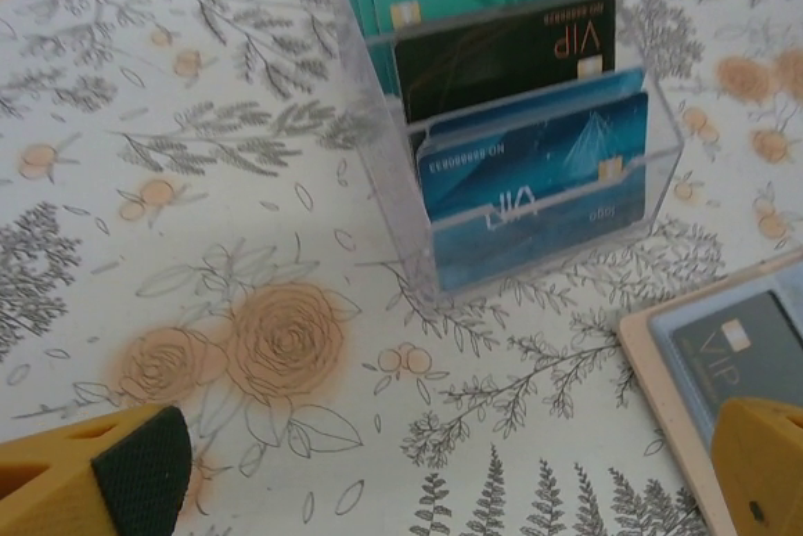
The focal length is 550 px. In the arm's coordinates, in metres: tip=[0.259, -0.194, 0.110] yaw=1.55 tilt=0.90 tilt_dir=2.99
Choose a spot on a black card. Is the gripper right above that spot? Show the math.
Black card: pixel (543, 45)
Where the gripper would land: (401, 457)
Error right in the image: about 0.043 m
Error up in the image: about 0.134 m
Image right, in the arm's axes = (cos(yaw), sin(yaw)) = (cos(1.55), sin(1.55)) = (0.021, 1.000)
Image up, in the arm's axes = (-sin(yaw), cos(yaw)) = (-1.000, 0.021)
Move = error right * image right + error up * image up = 0.043 * (0.021, 1.000) + 0.134 * (-1.000, 0.021) = (-0.133, 0.046) m
Target = tip + move = (0.259, -0.194) + (-0.133, 0.046) = (0.126, -0.148) m
Length of the move = sqrt((-0.133)^2 + 0.046^2) = 0.141 m
Lined up (within 0.02 m)? 0.141 >= 0.02, so no
